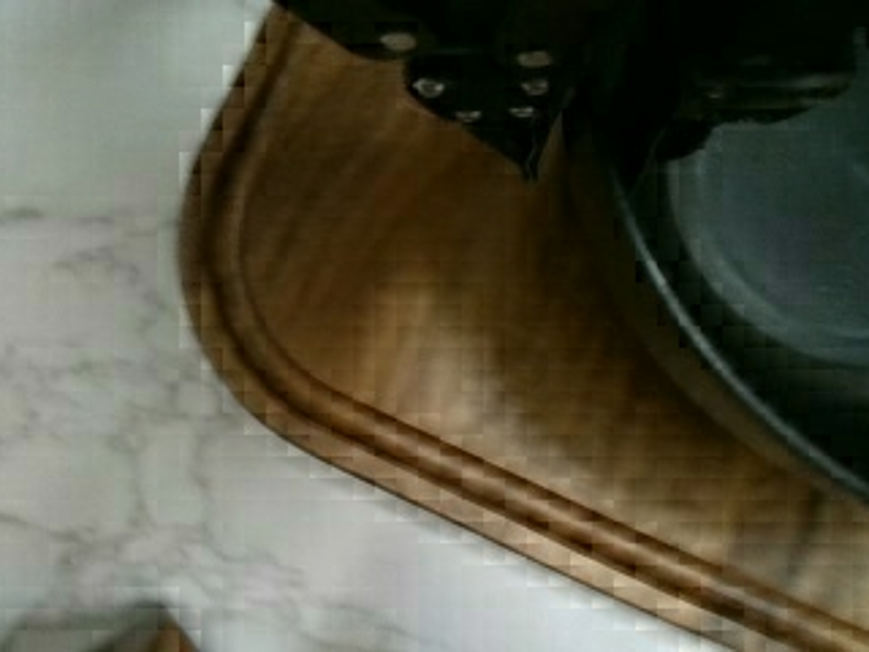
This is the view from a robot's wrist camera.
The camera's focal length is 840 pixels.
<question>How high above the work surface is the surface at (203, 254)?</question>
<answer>Its height is 0.6 inches.</answer>
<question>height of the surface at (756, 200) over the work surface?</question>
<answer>Its height is 0.8 inches.</answer>
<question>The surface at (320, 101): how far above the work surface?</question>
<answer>It's 0.6 inches up.</answer>
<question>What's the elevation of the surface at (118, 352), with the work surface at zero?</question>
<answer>It's 0.0 inches up.</answer>
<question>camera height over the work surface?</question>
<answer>It's 8.3 inches up.</answer>
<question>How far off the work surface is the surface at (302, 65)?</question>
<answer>Its height is 0.6 inches.</answer>
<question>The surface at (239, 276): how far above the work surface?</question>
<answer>It's 0.6 inches up.</answer>
